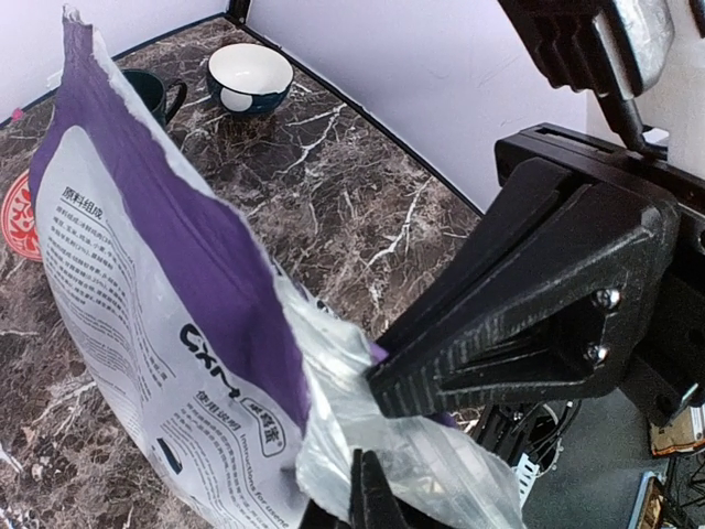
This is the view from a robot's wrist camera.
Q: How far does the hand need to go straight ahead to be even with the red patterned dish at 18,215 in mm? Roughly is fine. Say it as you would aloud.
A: two hundred eight millimetres
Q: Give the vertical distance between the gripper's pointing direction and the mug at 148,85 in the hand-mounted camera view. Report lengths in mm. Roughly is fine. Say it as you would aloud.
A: up: one hundred twenty-nine millimetres
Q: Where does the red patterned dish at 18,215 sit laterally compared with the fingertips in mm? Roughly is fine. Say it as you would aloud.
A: left: three hundred twenty-five millimetres
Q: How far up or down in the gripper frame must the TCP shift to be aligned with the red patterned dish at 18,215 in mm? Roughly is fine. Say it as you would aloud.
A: up: twenty-one millimetres
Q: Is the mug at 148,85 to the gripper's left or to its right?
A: left
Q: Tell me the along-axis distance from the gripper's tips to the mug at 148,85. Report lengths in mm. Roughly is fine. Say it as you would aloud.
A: three hundred forty-one millimetres
